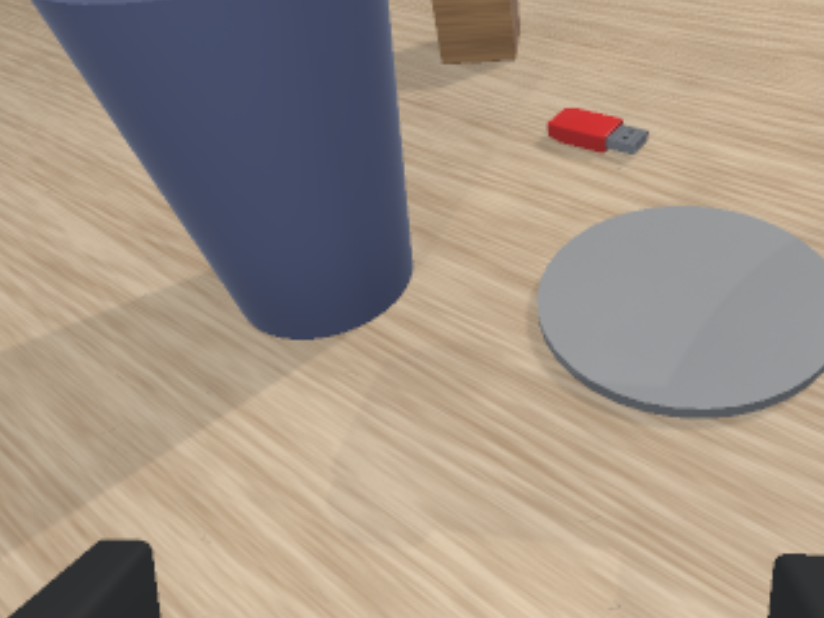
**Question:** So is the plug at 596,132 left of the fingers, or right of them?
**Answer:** Right.

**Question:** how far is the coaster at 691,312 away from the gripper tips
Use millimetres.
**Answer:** 123 mm.

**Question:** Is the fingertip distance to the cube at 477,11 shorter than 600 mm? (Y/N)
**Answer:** Y.

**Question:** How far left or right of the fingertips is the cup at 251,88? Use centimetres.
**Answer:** Left 5.1 cm.

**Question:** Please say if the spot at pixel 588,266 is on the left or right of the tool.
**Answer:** Right.

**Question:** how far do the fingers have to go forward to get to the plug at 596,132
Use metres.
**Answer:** 0.192 m.

